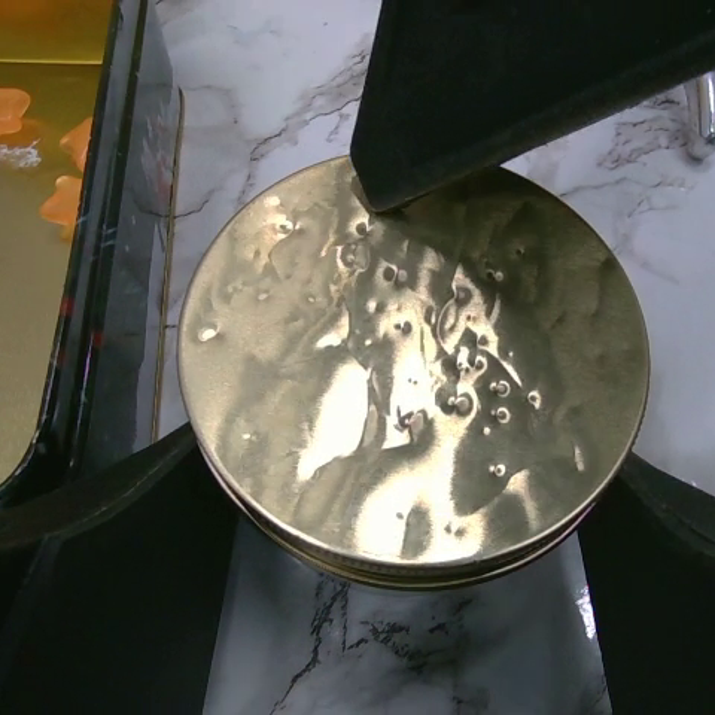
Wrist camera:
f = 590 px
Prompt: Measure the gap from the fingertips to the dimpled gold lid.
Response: About 56 mm.

